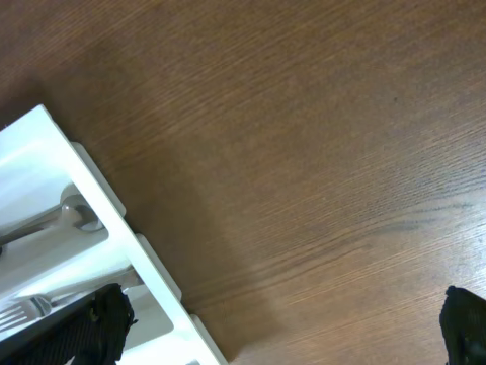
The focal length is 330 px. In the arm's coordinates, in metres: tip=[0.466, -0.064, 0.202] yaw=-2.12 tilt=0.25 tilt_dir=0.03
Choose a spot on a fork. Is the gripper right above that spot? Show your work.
Fork: at (35, 305)
Spot straight below the gripper: (316, 170)
Gap right in the image ≈ -0.295 m
Gap up in the image ≈ -0.154 m
Image right, in the arm's axes = (cos(yaw), sin(yaw)) = (cos(-2.12), sin(-2.12)) = (-0.522, -0.853)
Image up, in the arm's axes = (-sin(yaw), cos(yaw)) = (0.853, -0.522)
Move = gap right × image right + gap up × image up = -0.295 × (-0.522, -0.853) + (-0.154) × (0.853, -0.522) = (0.023, 0.332) m
Target = tip + move = (0.466, -0.064) + (0.023, 0.332) = (0.489, 0.268) m
Length of the move = √(0.023² + 0.332²) = 0.333 m
Lined up (within 0.02 m)? 0.333 ≥ 0.02, so no
